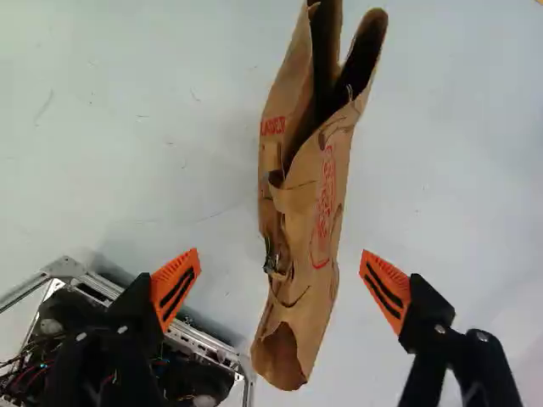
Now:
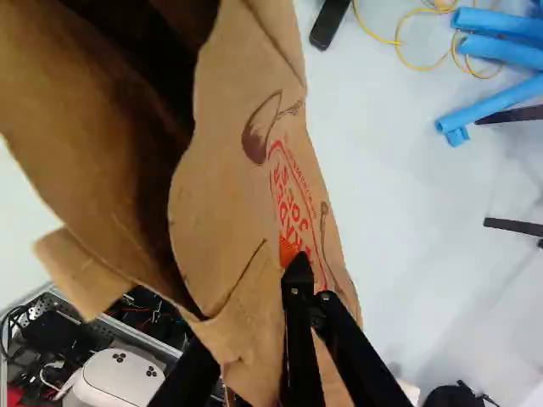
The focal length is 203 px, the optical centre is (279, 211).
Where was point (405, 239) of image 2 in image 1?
[482, 268]
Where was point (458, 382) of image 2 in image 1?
out of view
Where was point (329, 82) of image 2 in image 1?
[410, 11]
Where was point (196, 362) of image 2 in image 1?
on the gripper
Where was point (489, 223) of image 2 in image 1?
out of view
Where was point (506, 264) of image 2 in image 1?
out of view
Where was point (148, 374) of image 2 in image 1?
out of view
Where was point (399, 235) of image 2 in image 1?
[475, 262]
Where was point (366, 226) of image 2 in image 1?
[432, 249]
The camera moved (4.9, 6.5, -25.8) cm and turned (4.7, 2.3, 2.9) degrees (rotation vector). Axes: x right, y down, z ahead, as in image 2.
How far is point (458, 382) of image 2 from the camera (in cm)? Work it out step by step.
Same point in image 1: out of view, so can't triangulate
Depth ≈ 110.6 cm
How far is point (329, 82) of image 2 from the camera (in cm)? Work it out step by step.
Same point in image 1: (410, 11)
Lens distortion: too large to triangulate
Depth ≈ 67.2 cm
